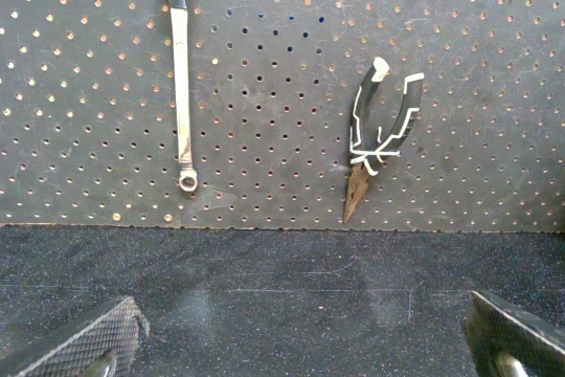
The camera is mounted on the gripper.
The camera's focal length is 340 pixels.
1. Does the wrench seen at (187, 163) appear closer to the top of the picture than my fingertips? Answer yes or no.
Yes.
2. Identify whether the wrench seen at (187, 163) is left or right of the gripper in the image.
Left.
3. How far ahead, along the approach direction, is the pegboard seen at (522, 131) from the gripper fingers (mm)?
Approx. 279 mm.
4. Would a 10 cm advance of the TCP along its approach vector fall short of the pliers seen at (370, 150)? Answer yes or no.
Yes.
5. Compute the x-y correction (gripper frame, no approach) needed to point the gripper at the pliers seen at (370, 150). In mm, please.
61 mm right / 42 mm down.
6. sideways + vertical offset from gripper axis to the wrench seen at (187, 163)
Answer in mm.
118 mm left / 52 mm down.
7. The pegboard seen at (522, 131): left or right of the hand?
Right.
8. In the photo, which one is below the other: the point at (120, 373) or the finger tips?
The point at (120, 373).
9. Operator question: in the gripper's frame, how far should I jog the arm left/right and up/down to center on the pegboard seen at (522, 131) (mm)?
218 mm right / 27 mm down.
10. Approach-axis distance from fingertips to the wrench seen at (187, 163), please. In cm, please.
Approx. 23.0 cm.
